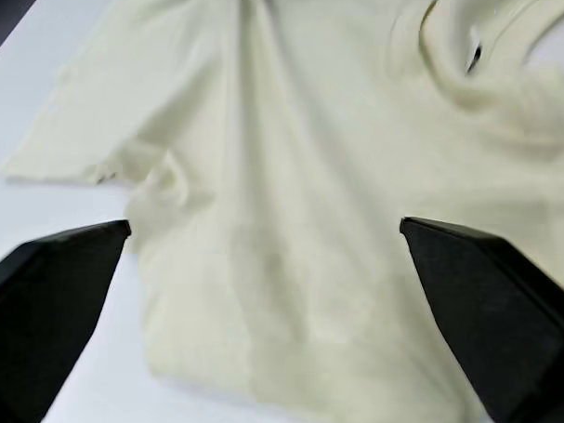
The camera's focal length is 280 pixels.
I'd like the distance from the camera to point (436,313). Use cm.
roughly 7.7 cm
At what distance from the camera does point (190,5) appear (cm)?
roughly 31.1 cm
Tell me the distance from the viewpoint to point (196,385). Use cm.
roughly 14.0 cm
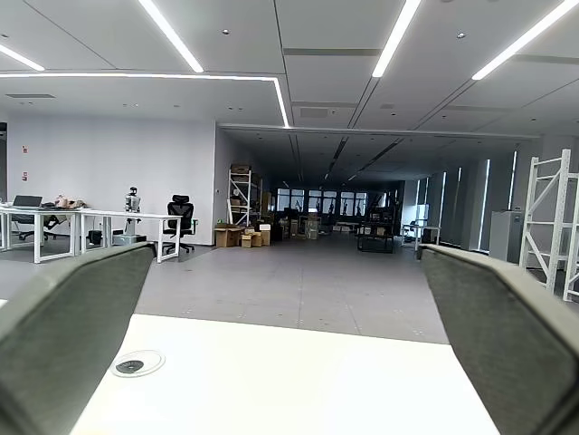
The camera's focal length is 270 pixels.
I'd like the distance from the camera to point (194,340). Use cm.
roughly 38.8 cm
At what distance from the camera does point (74,422) appear (cm)?
roughly 6.1 cm
Tell me the distance from the viewpoint to point (393,345). Use cm.
roughly 39.9 cm
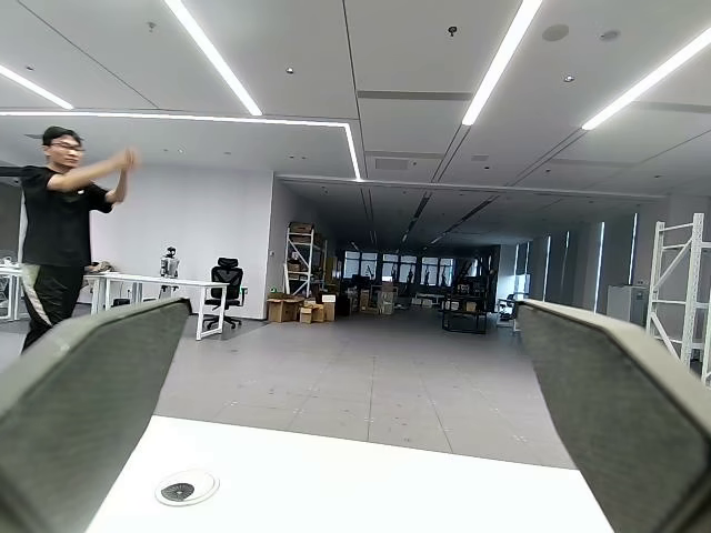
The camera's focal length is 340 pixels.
I'd like the distance from the camera to point (366,411). Use cm.
roughly 198.3 cm
At what distance from the camera does point (261,510) appear (cm)?
roughly 31.0 cm
Tell me the distance from the viewpoint to point (366,469). Use cm.
roughly 38.1 cm
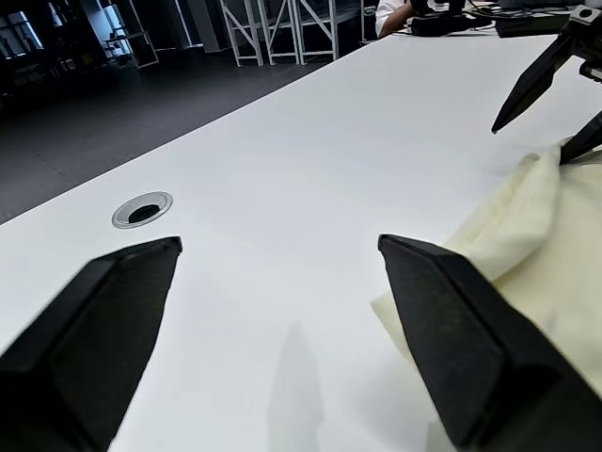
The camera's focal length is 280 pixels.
I'd like the distance from the camera to point (159,161). Use cm.
roughly 40.6 cm
At what distance from the camera does point (378,162) appear (cm)?
roughly 31.0 cm
Tell me the distance from the viewpoint to point (401,162). Use cm.
roughly 30.1 cm
